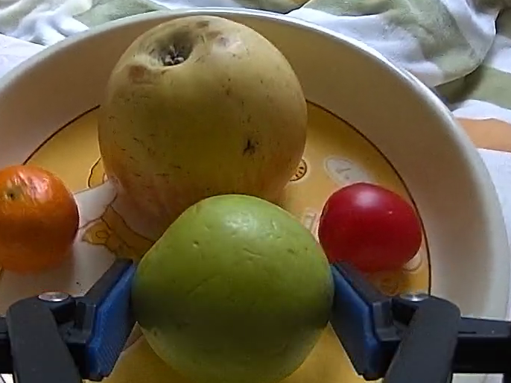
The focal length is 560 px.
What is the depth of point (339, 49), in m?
0.217
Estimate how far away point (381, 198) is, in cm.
17.4
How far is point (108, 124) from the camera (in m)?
0.175
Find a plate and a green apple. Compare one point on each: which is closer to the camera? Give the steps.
Plate: pixel (376, 127), depth ≈ 21.1 cm
Green apple: pixel (231, 298), depth ≈ 11.2 cm
Depths: 11.2 < 21.1
Answer: green apple
